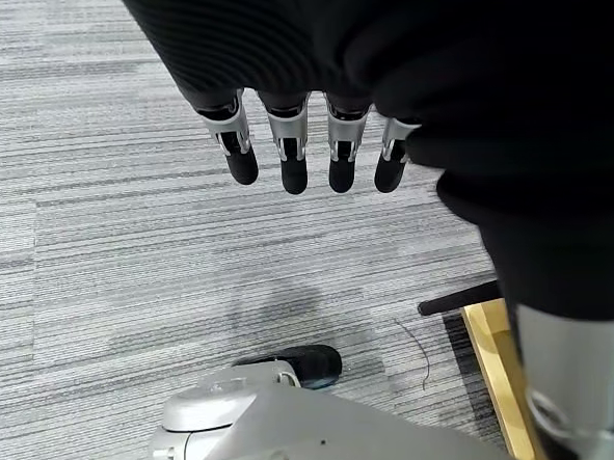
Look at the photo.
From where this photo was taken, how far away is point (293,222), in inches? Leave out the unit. 23.2
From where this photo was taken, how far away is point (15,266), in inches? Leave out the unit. 20.2
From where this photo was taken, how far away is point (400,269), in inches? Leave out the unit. 22.9
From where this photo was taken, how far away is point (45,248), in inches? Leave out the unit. 20.8
